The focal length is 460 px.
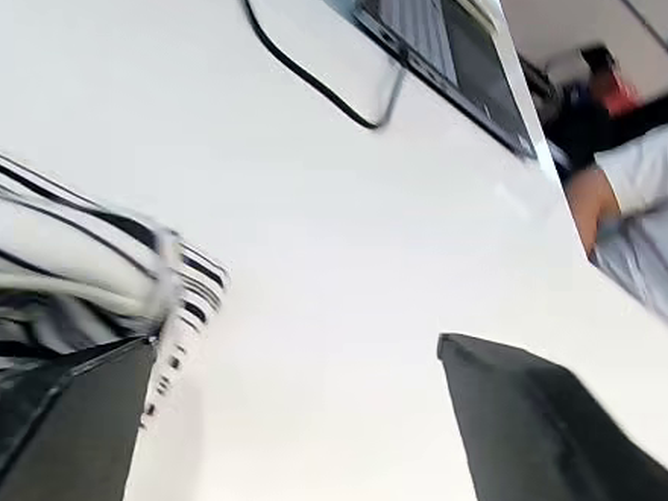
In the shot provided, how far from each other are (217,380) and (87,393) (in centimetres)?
9.2

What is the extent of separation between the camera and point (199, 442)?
140mm

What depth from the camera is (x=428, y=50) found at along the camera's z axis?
0.528 m

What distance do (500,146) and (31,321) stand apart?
1.758 feet

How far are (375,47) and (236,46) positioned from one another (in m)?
0.206

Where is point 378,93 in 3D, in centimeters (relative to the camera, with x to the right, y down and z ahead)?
(3.7, -13.1, 42.0)

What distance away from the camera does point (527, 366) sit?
0.073 meters

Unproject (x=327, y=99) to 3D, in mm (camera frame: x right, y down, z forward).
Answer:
(-6, -108, 356)

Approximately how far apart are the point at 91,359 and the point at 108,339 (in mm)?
40

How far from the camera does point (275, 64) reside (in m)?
0.338

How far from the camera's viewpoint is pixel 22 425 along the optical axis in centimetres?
5.6

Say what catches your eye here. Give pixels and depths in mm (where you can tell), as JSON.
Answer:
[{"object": "black cable", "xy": [302, 73]}, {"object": "laptop", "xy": [434, 12], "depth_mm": 624}]

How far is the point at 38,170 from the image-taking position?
6.55 inches

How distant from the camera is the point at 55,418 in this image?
59 millimetres

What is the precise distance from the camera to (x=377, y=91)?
0.420m
